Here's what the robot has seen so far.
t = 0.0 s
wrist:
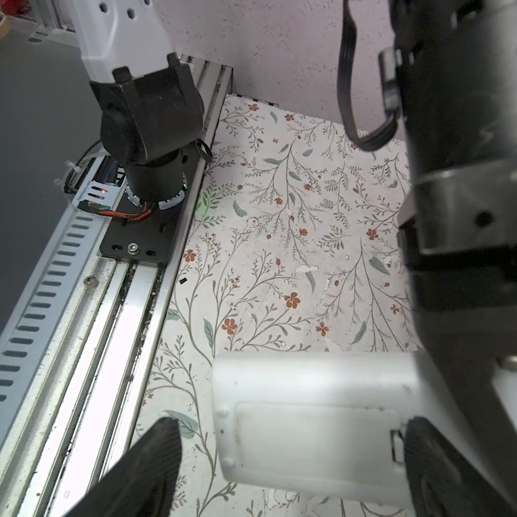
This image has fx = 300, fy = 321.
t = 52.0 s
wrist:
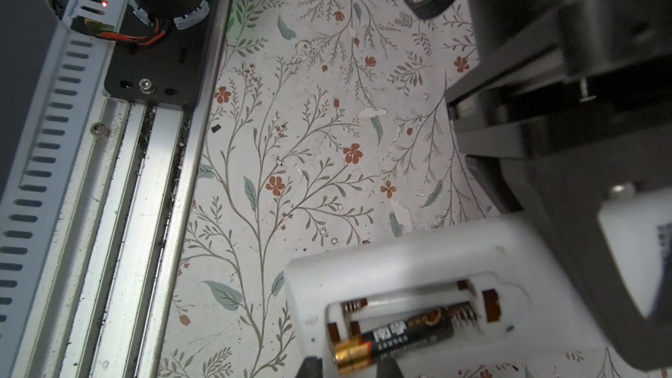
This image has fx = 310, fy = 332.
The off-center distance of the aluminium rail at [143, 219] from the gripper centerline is 16 centimeters to the left.
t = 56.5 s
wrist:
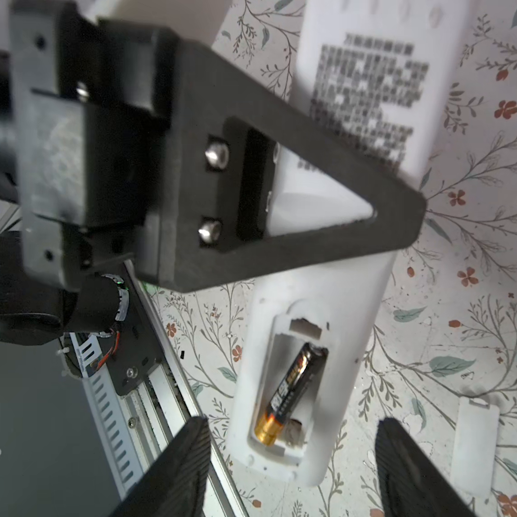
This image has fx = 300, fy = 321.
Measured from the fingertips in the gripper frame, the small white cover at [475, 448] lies 13 centimeters to the right, 12 centimeters down and 7 centimeters forward.
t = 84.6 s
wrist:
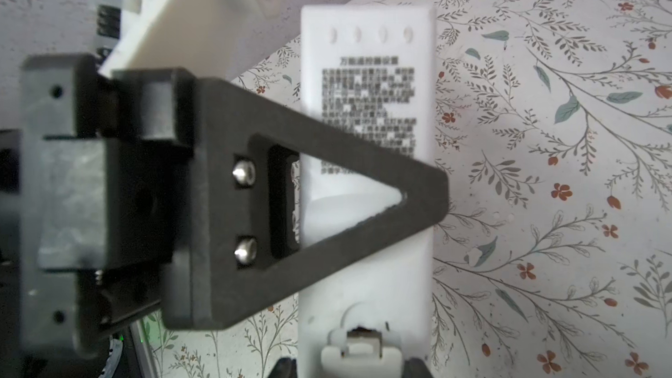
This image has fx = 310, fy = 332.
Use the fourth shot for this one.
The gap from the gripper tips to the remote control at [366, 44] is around 10 centimeters.
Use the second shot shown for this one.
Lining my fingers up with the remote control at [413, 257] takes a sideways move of 2 centimeters to the right.
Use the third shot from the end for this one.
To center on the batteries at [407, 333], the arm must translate right.
